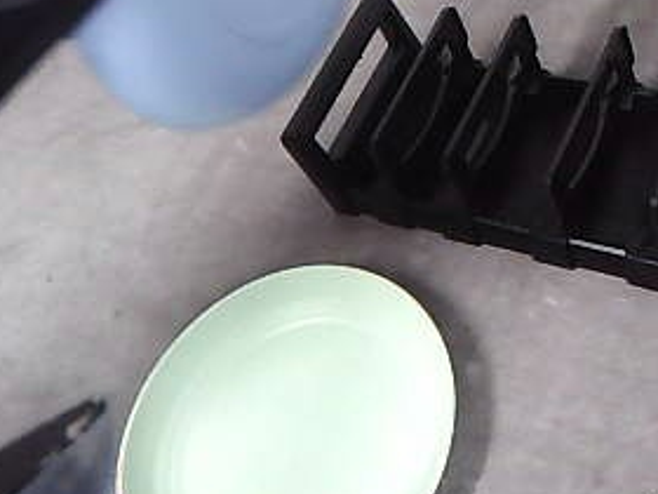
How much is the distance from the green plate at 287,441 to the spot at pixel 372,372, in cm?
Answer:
Around 6.0cm, point to point.
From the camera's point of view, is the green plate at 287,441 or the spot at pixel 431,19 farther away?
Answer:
The farther one is the spot at pixel 431,19.
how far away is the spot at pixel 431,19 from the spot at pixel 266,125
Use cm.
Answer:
roughly 13.4cm
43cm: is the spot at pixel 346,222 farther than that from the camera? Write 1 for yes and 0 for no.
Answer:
1
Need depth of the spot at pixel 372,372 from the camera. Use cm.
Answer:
Depth: 58.9cm.
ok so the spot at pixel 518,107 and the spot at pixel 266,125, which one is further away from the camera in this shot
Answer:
It would be the spot at pixel 266,125.
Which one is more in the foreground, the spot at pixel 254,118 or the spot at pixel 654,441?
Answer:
I'd say the spot at pixel 654,441.
